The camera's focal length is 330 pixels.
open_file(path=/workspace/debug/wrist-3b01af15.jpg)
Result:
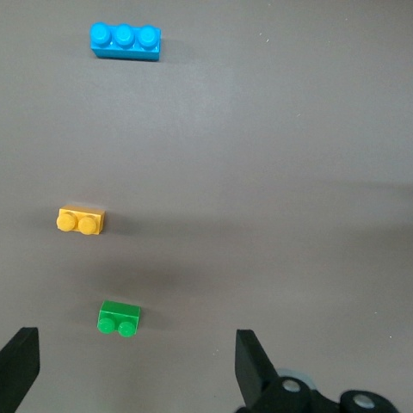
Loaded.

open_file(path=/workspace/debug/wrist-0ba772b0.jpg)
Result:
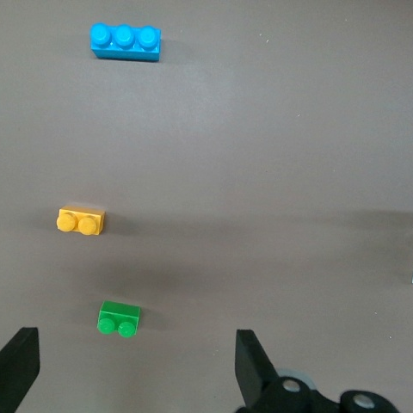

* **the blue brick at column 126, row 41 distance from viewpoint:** 0.438 metres.
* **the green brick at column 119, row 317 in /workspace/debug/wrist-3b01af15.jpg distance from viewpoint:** 0.525 metres.
